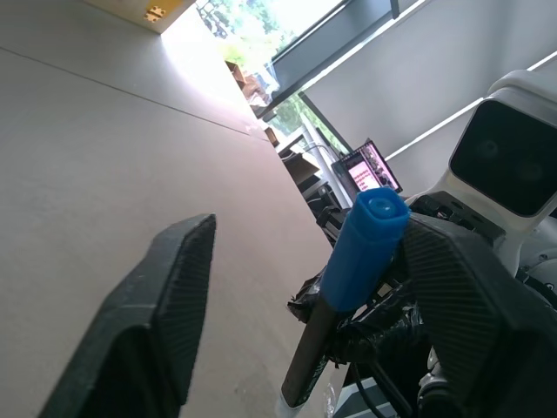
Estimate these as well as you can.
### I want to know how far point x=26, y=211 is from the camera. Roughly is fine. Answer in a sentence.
Looking through the camera, point x=26, y=211 is about 171 millimetres away.

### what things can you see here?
there's a marker-like object with a blue end, two dark gripper fingers, a pale tabletop, a lit screen, a white machine with a dark face panel, some black plastic and windows with greenery outside.

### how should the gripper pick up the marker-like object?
close the fingers gently around the middle of its barrel, keeping clear of the ends.

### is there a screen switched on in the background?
yes, there's a lit screen in the background.

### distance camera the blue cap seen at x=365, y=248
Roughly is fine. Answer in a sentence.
The distance from the camera to the blue cap seen at x=365, y=248 is 90 millimetres.

